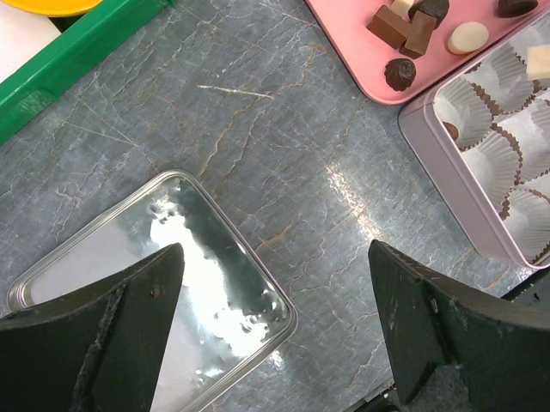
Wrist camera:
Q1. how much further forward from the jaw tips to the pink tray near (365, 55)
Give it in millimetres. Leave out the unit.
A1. 229

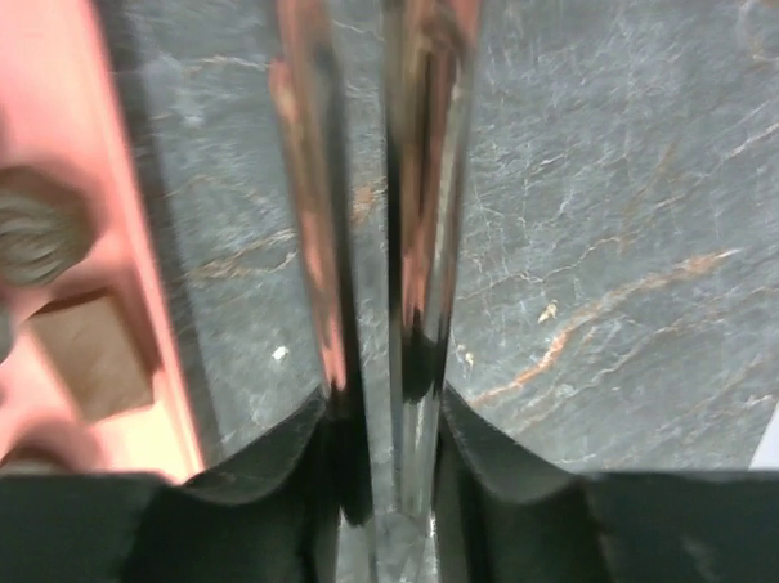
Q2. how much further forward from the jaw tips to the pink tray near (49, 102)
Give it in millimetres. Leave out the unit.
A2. 34

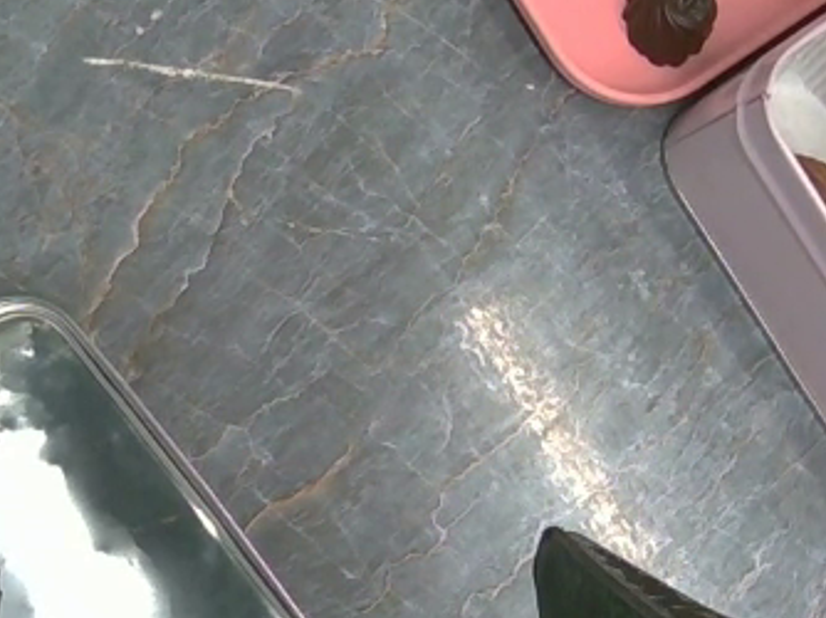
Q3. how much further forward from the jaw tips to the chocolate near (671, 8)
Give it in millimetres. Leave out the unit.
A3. 211

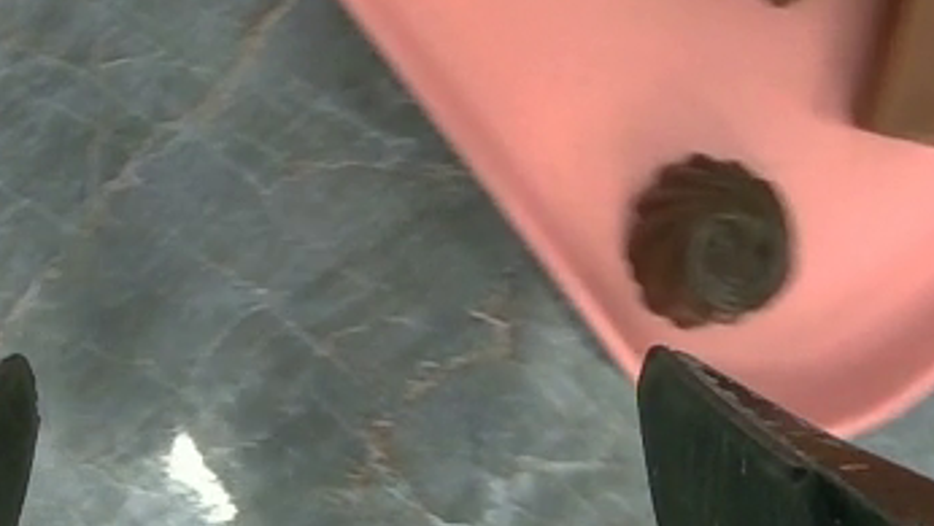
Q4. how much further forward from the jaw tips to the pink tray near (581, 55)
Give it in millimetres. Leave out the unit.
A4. 60

